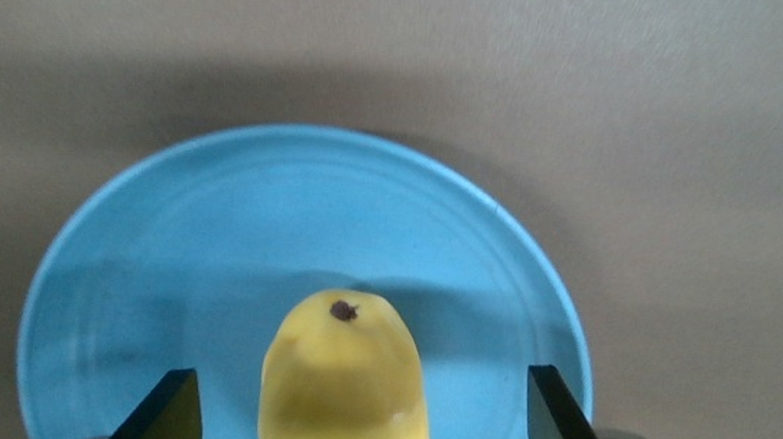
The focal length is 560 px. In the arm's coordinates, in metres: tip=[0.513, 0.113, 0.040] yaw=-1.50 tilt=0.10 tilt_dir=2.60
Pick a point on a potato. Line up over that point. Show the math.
Potato: pixel (348, 413)
Where the gripper would land: (365, 387)
Offset right in the image ~ -0.002 m
Offset up in the image ~ 0.004 m
Image right, in the arm's axes = (cos(yaw), sin(yaw)) = (cos(-1.50), sin(-1.50)) = (0.071, -0.997)
Image up, in the arm's axes = (-sin(yaw), cos(yaw)) = (0.997, 0.071)
Move = offset right * image right + offset up * image up = -0.002 * (0.071, -0.997) + 0.004 * (0.997, 0.071) = (0.004, 0.002) m
Target = tip + move = (0.513, 0.113) + (0.004, 0.002) = (0.517, 0.115) m
Length of the move = sqrt(0.004**2 + 0.002**2) = 0.004 m
Already lined up (within 0.02 m)? 0.004 < 0.02, so yes
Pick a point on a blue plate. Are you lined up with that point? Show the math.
Blue plate: pixel (168, 269)
Where the gripper would land: (365, 387)
Offset right in the image ~ -0.073 m
Offset up in the image ~ 0.023 m
Image right, in the arm's axes = (cos(yaw), sin(yaw)) = (cos(-1.50), sin(-1.50)) = (0.071, -0.997)
Image up, in the arm's axes = (-sin(yaw), cos(yaw)) = (0.997, 0.071)
Move = offset right * image right + offset up * image up = -0.073 * (0.071, -0.997) + 0.023 * (0.997, 0.071) = (0.018, 0.074) m
Target = tip + move = (0.513, 0.113) + (0.018, 0.074) = (0.531, 0.187) m
Length of the move = sqrt(0.018**2 + 0.074**2) = 0.076 m
Lined up (within 0.02 m)? 0.076 >= 0.02, so no
